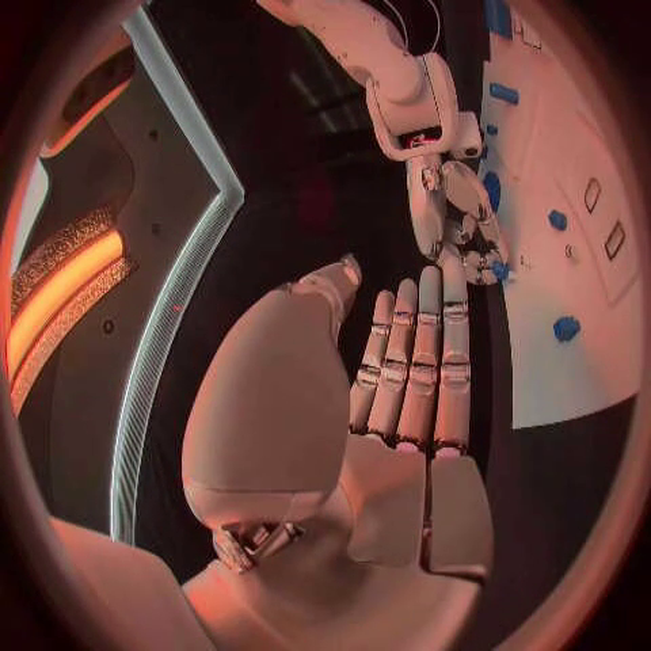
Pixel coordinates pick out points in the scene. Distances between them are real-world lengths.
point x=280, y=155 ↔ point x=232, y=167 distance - 423 mm.
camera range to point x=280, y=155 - 1153 mm.
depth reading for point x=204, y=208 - 1087 mm.
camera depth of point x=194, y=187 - 986 mm.
